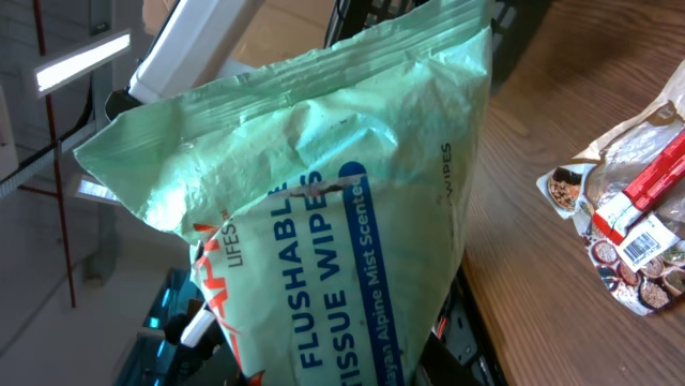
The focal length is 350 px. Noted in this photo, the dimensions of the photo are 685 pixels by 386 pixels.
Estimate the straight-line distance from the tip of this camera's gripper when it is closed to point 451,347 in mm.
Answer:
407

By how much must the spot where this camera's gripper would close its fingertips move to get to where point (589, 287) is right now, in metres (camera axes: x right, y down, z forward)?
(0.229, 0.054, 0.220)

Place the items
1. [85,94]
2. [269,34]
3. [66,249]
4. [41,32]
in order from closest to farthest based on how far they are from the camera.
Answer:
1. [269,34]
2. [41,32]
3. [85,94]
4. [66,249]

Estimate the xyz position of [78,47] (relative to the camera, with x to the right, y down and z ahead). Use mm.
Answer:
(-2009, -1105, 2647)

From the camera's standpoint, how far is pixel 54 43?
9.497ft

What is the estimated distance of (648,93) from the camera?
0.32 m

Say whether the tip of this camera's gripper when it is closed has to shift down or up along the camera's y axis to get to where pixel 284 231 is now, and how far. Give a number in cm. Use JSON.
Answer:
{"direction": "up", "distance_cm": 2.7}

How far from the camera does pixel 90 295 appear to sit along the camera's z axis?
156.90 inches

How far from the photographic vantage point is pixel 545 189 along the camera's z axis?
34.6 cm

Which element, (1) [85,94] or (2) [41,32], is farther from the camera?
(1) [85,94]

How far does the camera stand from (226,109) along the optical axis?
3.52 inches

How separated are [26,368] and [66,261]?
106.7cm

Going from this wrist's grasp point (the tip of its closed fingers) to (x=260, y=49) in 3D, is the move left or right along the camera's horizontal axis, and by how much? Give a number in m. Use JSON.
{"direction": "left", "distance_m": 0.185}

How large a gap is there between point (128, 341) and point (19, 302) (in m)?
1.13

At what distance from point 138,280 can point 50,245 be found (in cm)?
99.1

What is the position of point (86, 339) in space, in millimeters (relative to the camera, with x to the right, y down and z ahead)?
(-2815, 1642, 3818)

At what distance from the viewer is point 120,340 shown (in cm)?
396.3

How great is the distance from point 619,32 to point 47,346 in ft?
16.40

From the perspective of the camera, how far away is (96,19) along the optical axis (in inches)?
121.53

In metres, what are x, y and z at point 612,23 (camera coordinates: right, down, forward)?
(0.298, -0.183, 0.375)

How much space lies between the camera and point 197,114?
90 mm

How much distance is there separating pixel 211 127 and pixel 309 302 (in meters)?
0.05

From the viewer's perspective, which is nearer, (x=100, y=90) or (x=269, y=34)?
(x=269, y=34)

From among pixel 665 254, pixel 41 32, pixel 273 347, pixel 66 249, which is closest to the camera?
pixel 273 347

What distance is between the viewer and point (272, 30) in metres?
0.78

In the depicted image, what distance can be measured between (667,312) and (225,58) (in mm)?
420

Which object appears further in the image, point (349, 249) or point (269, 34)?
point (269, 34)
